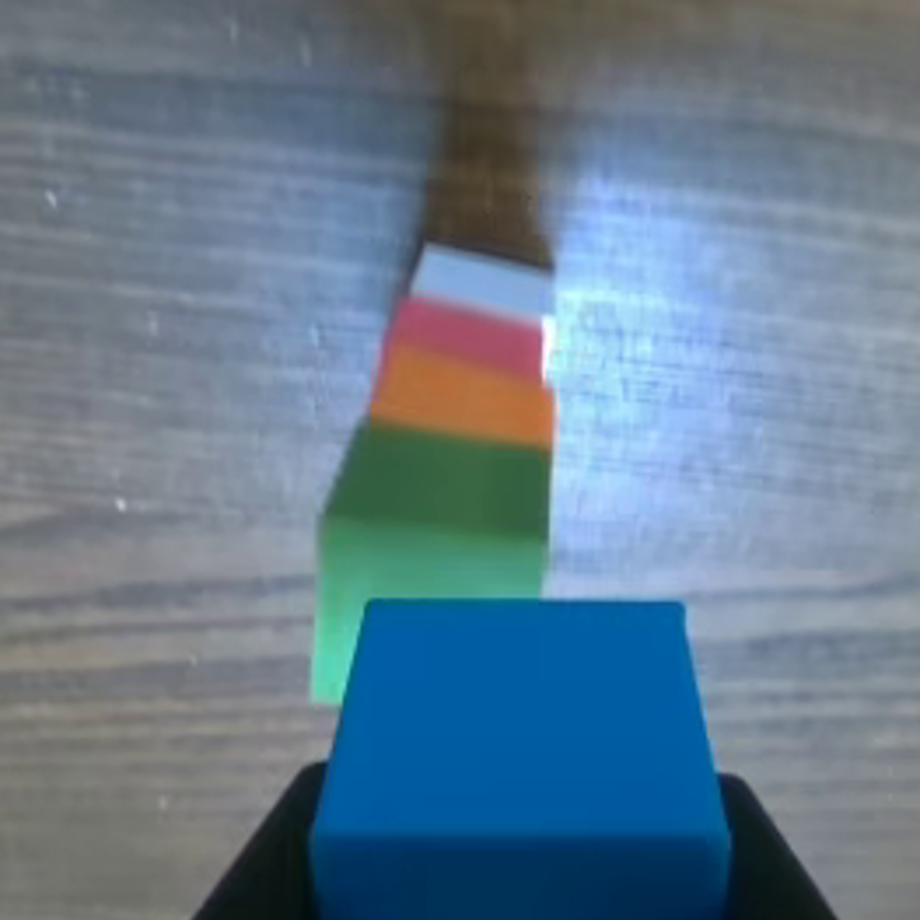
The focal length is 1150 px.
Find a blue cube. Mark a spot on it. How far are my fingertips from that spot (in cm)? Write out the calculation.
Where the fingertips would meet: pixel (537, 836), depth ≈ 9.9 cm
Blue cube: pixel (519, 823), depth ≈ 7.7 cm
Ahead = object depth - fingertip depth = 7.7 - 9.9 = -2.2 cm
Right of the fingertips ≈ -0.1 cm
Down from the fingertips ≈ -0.8 cm
Total distance = √(ahead² + right² + down²) = √((-2.2)² + (-0.1)² + (-0.8)²) = 2.3 cm
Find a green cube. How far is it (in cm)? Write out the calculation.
Location: (435, 522)
Edge pixels: (318, 561), (545, 573)
Size in pixels = √((545 - 318)² + (573 - 561)²) = 227 px
Real size ≈ 2.7 cm
Distance from the camera = focal length · real size / size in pixels = 1150 · 2.7 / 227 = 13.7 cm
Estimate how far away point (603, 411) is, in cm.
23.2
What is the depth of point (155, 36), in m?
0.202
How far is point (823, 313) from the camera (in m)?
0.223
